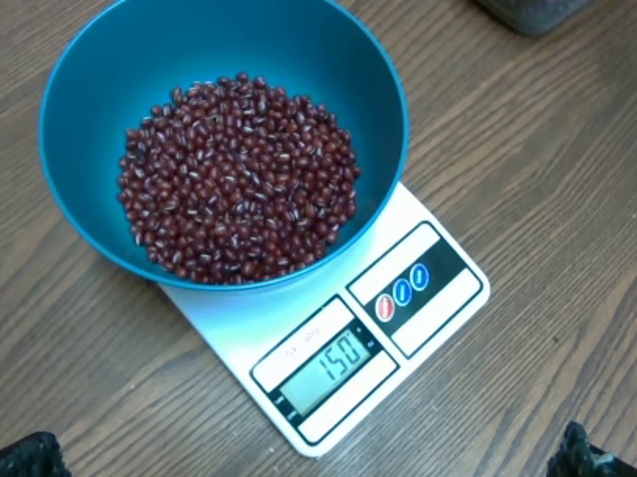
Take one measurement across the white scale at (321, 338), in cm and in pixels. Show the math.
Real size ≈ 15.1 cm
Edges: (236, 376), (430, 214)
Size in pixels = √((430 − 236)² + (376 − 214)²) = 253 px
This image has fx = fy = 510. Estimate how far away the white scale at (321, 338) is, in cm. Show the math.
Depth = focal length × real size ÷ size in pixels = 510 × 15.1 ÷ 253 = 30.4 cm
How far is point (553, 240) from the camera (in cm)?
33.6
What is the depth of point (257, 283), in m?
0.21
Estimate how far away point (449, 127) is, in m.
0.36
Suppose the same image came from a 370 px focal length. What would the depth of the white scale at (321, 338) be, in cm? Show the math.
Depth = focal length × real size ÷ size in pixels = 370 × 15.1 ÷ 253 = 22.1 cm
